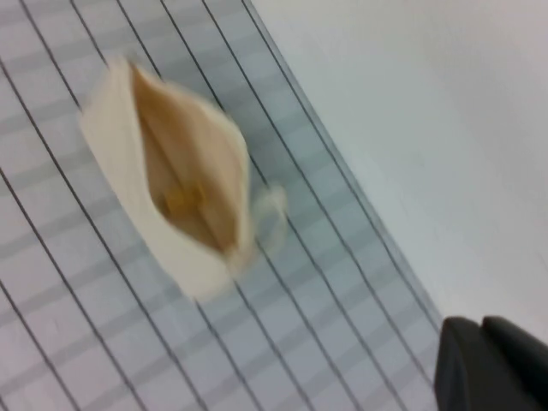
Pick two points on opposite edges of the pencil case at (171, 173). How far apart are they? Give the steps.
True size ≈ 11.2 cm
Edges: (123, 207), (237, 127)
Apparent size = √((237 − 123)² + (207 − 127)²) = 139 px
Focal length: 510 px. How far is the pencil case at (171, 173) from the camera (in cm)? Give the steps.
Depth = focal length × true size ÷ apparent size = 510 × 11.2 ÷ 139 = 41.1 cm
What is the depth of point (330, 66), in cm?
50.5
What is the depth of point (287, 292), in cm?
48.5
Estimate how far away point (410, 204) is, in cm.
50.2
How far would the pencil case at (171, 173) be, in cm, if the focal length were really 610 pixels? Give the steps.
Depth = focal length × true size ÷ apparent size = 610 × 11.2 ÷ 139 = 49.2 cm
